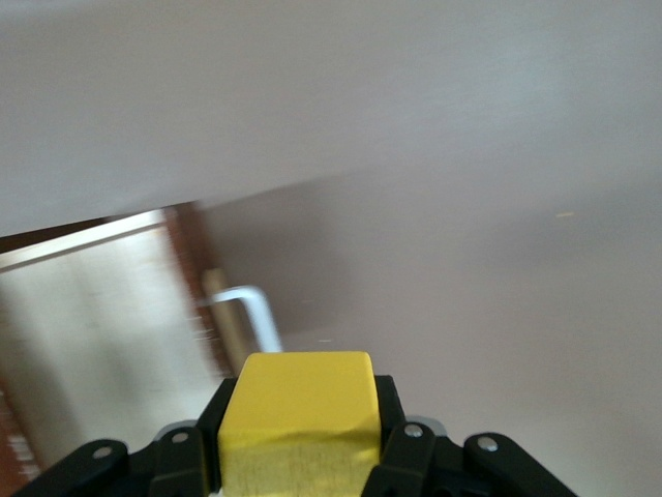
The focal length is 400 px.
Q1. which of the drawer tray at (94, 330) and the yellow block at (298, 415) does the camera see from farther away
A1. drawer tray

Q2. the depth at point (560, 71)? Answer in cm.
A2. 43.1

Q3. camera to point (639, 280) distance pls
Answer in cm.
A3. 47.3

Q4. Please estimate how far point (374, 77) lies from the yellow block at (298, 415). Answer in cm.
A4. 40.1

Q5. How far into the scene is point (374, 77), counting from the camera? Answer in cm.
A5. 43.9

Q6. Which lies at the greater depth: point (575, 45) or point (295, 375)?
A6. point (575, 45)

